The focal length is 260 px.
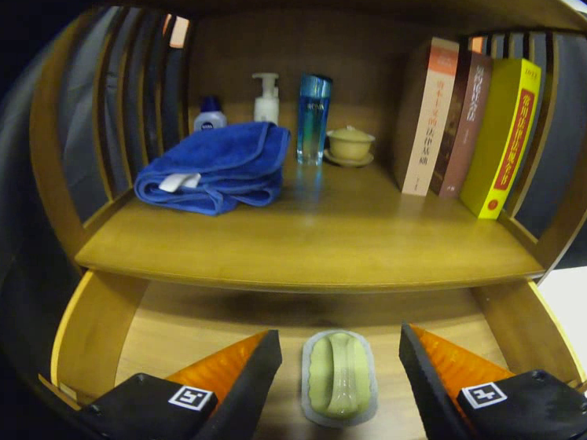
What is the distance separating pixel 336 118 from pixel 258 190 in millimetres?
263

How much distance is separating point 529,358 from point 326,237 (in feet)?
0.989

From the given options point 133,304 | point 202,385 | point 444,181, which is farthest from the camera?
point 444,181

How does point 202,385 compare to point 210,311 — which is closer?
point 202,385

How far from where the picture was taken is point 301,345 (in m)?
0.259

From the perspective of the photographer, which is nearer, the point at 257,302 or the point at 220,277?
the point at 220,277

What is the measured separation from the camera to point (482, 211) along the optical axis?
0.286 m

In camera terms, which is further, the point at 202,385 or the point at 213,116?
the point at 213,116

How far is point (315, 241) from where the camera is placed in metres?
0.245

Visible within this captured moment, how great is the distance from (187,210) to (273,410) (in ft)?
0.892

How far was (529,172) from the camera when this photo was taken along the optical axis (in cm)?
22.2

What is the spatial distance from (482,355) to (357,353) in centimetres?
17.1

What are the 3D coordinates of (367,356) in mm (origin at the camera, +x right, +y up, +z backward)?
(75, -172, -236)

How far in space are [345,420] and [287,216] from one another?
0.258 m

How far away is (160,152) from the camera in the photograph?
0.387 m

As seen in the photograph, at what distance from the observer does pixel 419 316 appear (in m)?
0.286

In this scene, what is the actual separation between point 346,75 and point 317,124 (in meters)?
0.129

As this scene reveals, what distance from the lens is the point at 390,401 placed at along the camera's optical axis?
0.612ft

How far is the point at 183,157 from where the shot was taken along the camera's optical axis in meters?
0.299

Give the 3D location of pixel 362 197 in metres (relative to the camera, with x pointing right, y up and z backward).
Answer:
(0.092, 0.035, -0.336)

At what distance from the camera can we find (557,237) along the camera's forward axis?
0.168 metres

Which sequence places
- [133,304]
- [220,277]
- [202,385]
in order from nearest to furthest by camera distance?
[202,385], [220,277], [133,304]

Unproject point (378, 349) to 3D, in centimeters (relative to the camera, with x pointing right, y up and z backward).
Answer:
(9.1, -17.0, -24.7)
